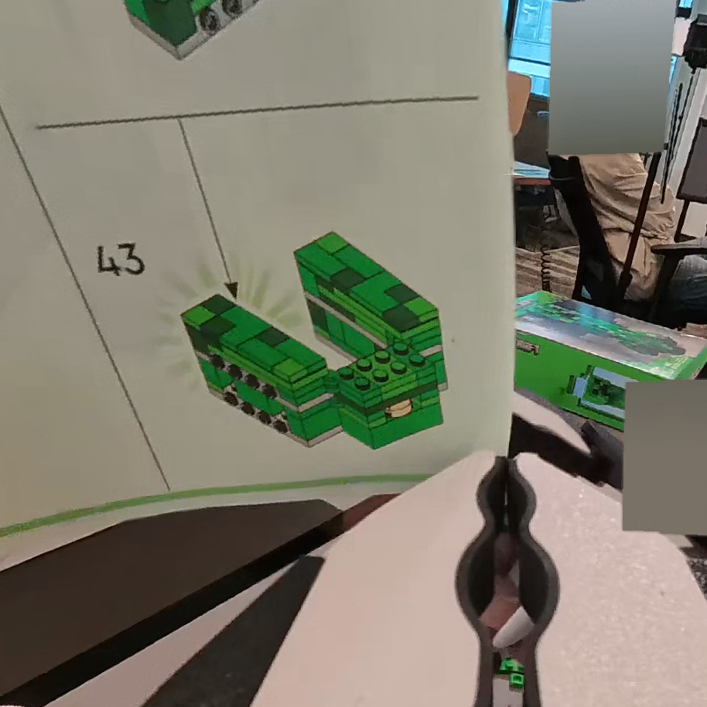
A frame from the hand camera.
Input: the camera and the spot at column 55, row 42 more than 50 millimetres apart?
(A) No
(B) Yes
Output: B
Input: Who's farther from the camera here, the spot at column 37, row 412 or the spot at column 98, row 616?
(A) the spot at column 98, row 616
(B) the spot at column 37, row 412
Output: A
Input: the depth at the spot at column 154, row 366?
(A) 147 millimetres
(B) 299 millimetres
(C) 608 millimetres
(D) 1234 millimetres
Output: A
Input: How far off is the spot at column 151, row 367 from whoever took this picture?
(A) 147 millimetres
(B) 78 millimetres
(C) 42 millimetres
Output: A
